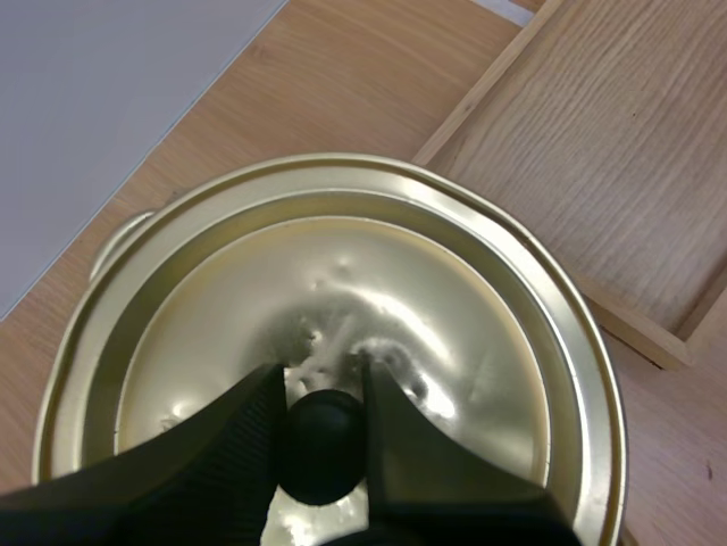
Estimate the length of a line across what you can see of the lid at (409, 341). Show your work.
Physical size ≈ 15.5 cm
Edge pixels: (81, 303), (609, 365)
Apparent size = √((609 - 81)² + (365 - 303)²) = 532 px
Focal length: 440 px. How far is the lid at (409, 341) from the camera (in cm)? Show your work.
Distance = focal length · physical size / apparent size = 440 · 15.5 / 532 = 12.8 cm
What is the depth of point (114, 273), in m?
0.133
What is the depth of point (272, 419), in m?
0.110
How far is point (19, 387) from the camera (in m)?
0.255
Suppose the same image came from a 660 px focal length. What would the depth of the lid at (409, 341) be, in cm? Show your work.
Distance = focal length · physical size / apparent size = 660 · 15.5 / 532 = 19.2 cm
